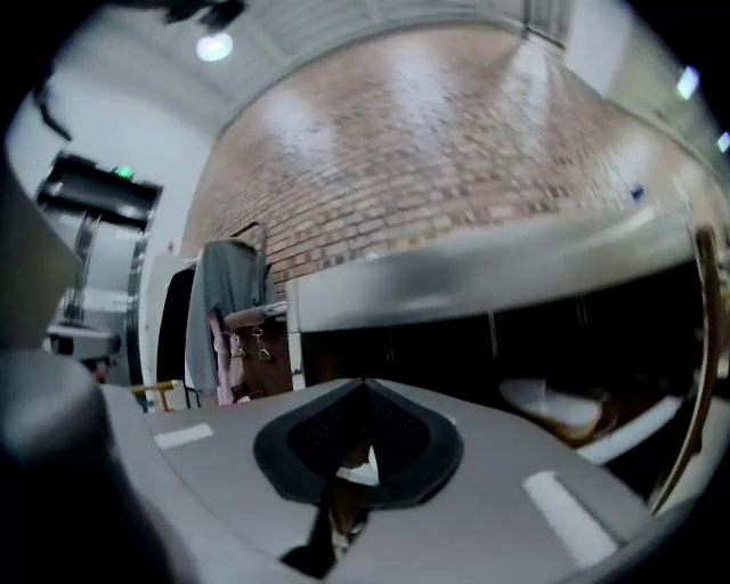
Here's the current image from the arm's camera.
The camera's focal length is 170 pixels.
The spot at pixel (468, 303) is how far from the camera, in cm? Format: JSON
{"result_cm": 15}
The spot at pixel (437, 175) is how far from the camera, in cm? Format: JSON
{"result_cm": 65}
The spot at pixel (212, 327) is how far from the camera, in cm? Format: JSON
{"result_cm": 46}
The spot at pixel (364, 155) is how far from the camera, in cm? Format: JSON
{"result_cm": 79}
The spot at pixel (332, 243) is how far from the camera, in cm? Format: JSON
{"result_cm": 79}
